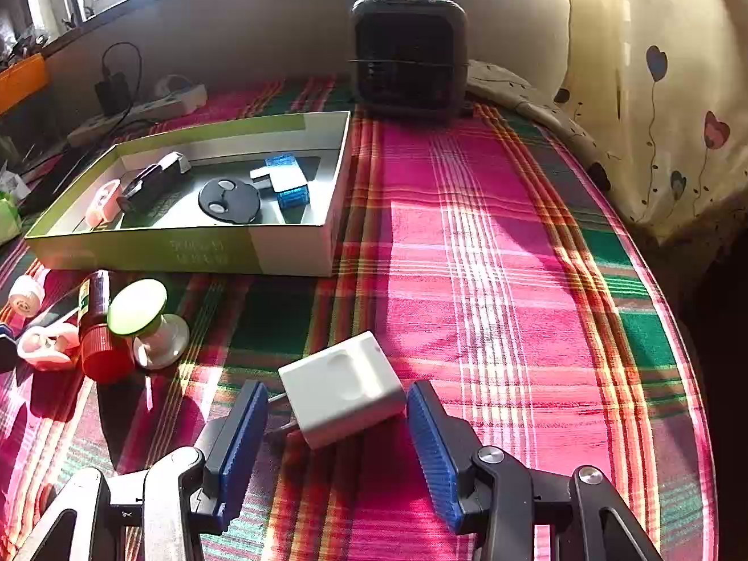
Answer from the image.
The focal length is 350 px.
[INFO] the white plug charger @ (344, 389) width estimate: 3.9 cm
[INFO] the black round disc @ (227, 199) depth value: 20.8 cm
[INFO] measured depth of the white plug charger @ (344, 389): 12.1 cm
